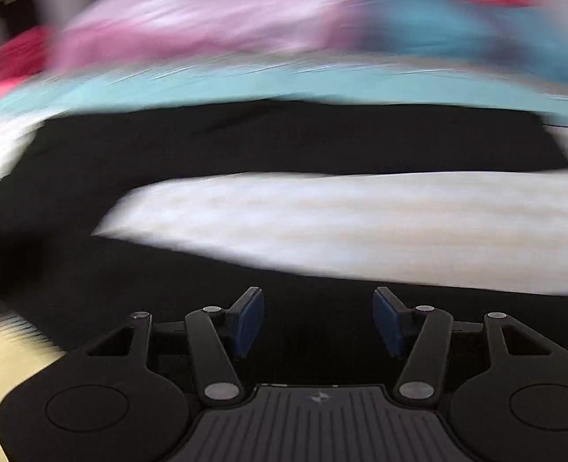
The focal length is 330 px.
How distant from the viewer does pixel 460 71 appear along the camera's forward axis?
15.14 inches

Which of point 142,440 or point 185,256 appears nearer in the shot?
point 142,440

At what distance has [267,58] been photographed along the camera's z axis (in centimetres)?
45.4

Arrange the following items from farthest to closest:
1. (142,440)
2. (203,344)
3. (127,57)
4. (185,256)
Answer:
(127,57) > (185,256) > (203,344) > (142,440)

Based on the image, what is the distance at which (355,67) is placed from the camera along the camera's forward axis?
1.349 feet

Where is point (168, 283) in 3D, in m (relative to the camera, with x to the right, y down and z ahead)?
(-0.084, 0.038, 0.228)

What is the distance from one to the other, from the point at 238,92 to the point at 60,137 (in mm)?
281

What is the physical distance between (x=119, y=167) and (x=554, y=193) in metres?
0.473

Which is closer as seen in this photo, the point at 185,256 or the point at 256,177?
the point at 185,256

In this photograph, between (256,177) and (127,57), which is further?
(127,57)

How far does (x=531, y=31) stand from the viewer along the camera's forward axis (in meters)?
0.657

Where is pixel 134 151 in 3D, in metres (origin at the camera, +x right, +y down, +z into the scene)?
(-0.183, -0.092, 0.363)

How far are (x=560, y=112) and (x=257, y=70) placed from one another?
444 mm

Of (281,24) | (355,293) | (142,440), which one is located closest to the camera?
(142,440)

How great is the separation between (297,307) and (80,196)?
0.278 meters

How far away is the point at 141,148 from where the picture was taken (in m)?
0.366

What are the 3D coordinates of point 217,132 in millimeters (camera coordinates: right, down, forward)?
(-78, -111, 360)

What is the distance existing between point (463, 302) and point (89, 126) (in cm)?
49.6

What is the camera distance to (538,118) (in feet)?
1.022

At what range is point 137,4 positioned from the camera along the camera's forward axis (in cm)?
88.9

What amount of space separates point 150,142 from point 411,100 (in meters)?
0.319

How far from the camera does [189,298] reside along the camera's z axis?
21.8cm

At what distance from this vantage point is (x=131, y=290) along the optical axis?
22.9 centimetres
